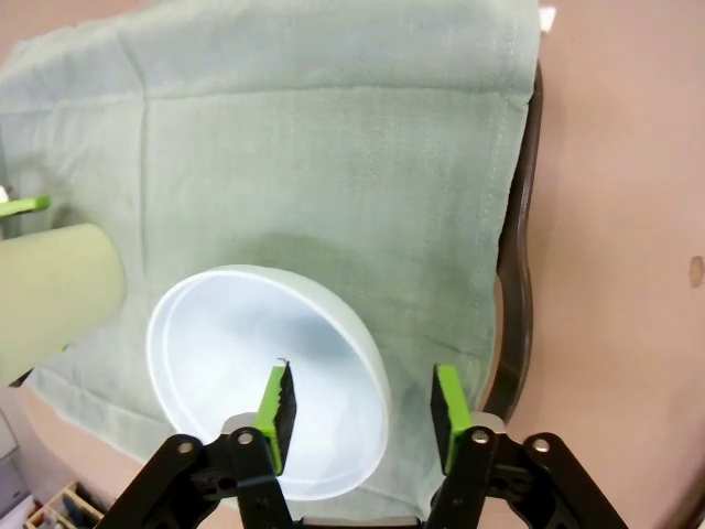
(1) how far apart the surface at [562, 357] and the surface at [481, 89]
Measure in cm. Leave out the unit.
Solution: 12.8
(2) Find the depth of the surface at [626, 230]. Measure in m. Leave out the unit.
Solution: 0.148
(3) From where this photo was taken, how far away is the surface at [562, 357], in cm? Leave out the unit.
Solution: 17.3
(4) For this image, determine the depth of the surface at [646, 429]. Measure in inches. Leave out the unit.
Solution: 6.6
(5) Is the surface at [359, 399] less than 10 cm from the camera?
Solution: no
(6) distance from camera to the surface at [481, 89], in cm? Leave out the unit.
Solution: 13.7
